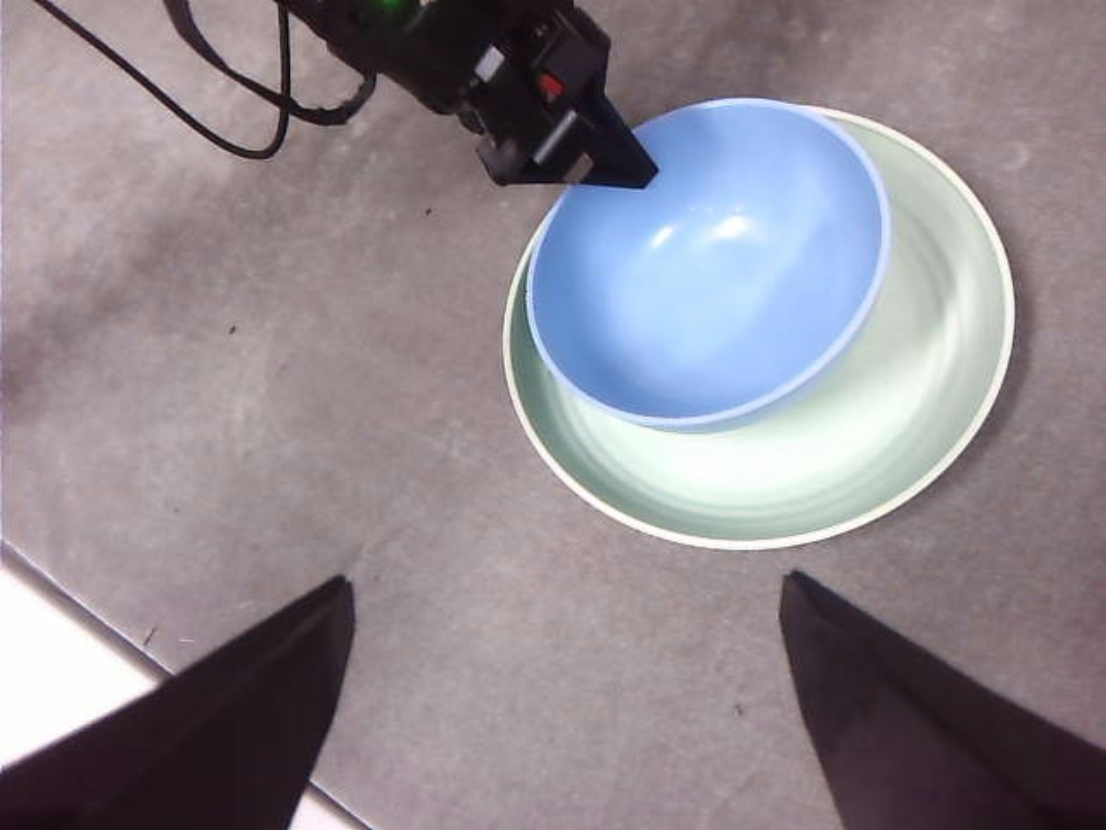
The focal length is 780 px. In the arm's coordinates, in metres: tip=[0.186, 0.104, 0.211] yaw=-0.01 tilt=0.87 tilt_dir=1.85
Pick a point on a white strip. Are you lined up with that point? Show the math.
White strip: pixel (52, 692)
Going straight down, the gripper lands at: (726, 711)
Gap right in the image ≈ -0.308 m
Gap up in the image ≈ 0.011 m
Image right, in the arm's axes = (cos(yaw), sin(yaw)) = (cos(-0.01), sin(-0.01)) = (1.000, -0.010)
Image up, in the arm's axes = (-sin(yaw), cos(yaw)) = (0.010, 1.000)
Move = gap right × image right + gap up × image up = -0.308 × (1.000, -0.010) + 0.011 × (0.010, 1.000) = (-0.308, 0.014) m
Target = tip + move = (0.186, 0.104) + (-0.308, 0.014) = (-0.122, 0.118) m
Distance to move = √((-0.308)² + 0.014²) = 0.308 m
Lined up (within 0.02 m)? 0.308 ≥ 0.02, so no
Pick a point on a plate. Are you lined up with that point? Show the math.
Plate: pixel (899, 398)
Going straight down, the gripper lands at: (726, 711)
Gap right in the image ≈ 0.078 m
Gap up in the image ≈ 0.114 m
Image right, in the arm's axes = (cos(yaw), sin(yaw)) = (cos(-0.01), sin(-0.01)) = (1.000, -0.010)
Image up, in the arm's axes = (-sin(yaw), cos(yaw)) = (0.010, 1.000)
Move = gap right × image right + gap up × image up = 0.078 × (1.000, -0.010) + 0.114 × (0.010, 1.000) = (0.079, 0.113) m
Target = tip + move = (0.186, 0.104) + (0.079, 0.113) = (0.265, 0.217) m
Distance to move = √(0.079² + 0.113²) = 0.138 m
Lined up (within 0.02 m)? 0.138 ≥ 0.02, so no
